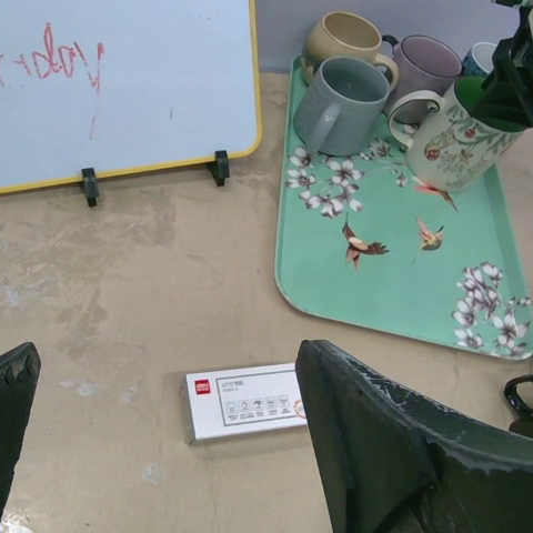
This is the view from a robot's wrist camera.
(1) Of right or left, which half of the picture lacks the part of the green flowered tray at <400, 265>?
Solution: Left.
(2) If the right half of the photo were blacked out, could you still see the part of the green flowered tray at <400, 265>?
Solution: No.
